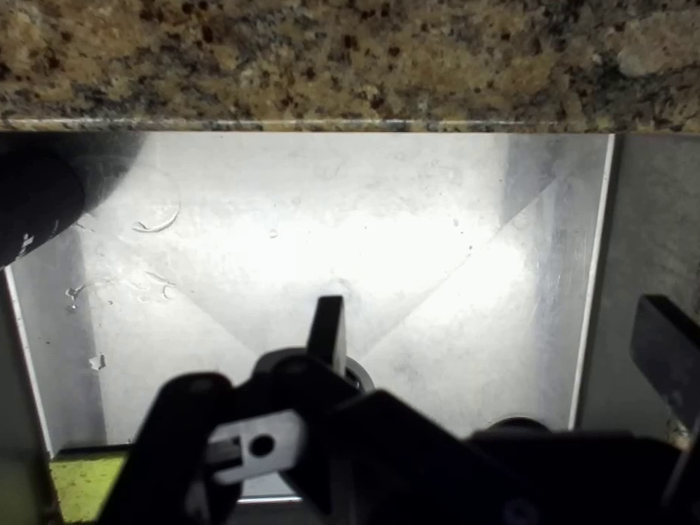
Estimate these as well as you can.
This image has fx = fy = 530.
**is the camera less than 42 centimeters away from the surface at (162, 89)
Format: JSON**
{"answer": true}

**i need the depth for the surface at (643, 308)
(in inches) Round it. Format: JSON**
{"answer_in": 6}

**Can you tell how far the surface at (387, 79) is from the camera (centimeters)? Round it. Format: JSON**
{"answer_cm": 28}

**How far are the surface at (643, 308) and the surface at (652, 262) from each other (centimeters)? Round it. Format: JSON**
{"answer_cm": 28}

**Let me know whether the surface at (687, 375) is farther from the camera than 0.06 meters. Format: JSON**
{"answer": true}

